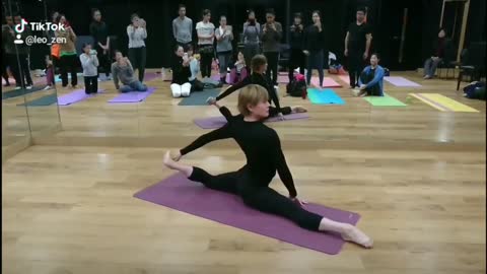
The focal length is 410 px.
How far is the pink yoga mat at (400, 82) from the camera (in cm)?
431.1
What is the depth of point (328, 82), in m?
4.672
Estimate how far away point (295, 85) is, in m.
4.742
